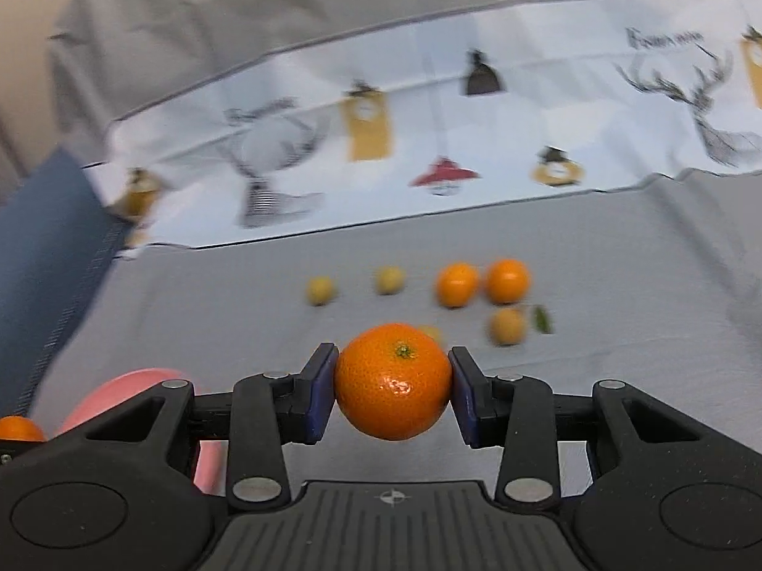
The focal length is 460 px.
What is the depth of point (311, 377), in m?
0.107
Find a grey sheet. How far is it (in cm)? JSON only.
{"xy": [736, 298], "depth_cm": 32.4}
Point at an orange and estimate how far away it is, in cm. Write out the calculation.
Pixel: (506, 283)
Opposite edges: (486, 281), (529, 281)
Size in pixels = 529 - 486 = 43 px
True size: about 3.8 cm
Depth = focal length * true size / size in pixels = 460 * 3.8 / 43 = 40.7 cm
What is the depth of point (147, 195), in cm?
66.2
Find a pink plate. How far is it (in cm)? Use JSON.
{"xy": [112, 387], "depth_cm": 38.8}
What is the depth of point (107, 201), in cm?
59.5
